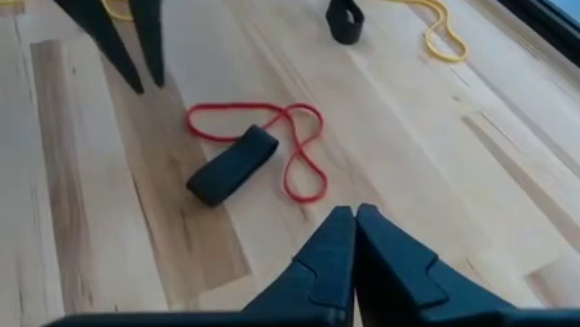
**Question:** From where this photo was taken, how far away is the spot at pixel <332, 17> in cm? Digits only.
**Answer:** 34.8

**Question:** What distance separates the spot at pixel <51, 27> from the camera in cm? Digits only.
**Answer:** 33.0

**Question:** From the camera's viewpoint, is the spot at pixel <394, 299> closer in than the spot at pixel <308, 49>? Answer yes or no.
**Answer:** Yes

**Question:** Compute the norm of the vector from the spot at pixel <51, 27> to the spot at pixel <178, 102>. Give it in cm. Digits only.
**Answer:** 13.1

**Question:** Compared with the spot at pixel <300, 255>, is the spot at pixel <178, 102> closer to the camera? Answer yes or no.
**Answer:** No

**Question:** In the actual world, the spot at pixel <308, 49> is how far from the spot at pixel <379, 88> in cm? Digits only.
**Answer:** 6.7

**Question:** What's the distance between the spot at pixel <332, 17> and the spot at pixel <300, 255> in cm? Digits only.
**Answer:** 30.8

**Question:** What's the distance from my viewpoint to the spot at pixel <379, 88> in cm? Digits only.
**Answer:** 31.0

